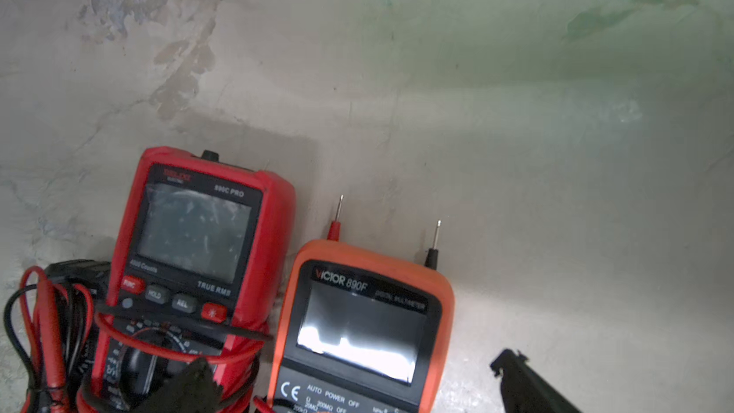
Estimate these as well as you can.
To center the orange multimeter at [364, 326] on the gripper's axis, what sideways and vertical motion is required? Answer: right by 3 mm, down by 22 mm
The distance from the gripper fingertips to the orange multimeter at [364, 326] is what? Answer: 46 mm
